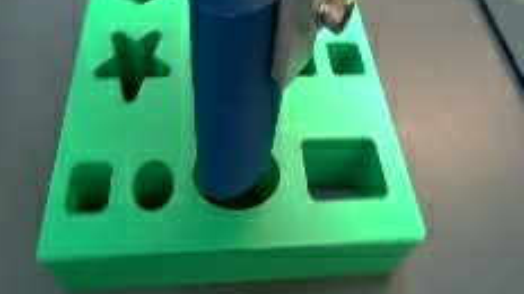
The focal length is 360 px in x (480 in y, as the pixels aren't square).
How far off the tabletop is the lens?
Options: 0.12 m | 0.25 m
0.25 m

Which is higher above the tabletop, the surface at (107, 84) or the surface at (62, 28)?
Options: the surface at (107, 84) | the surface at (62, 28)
the surface at (107, 84)

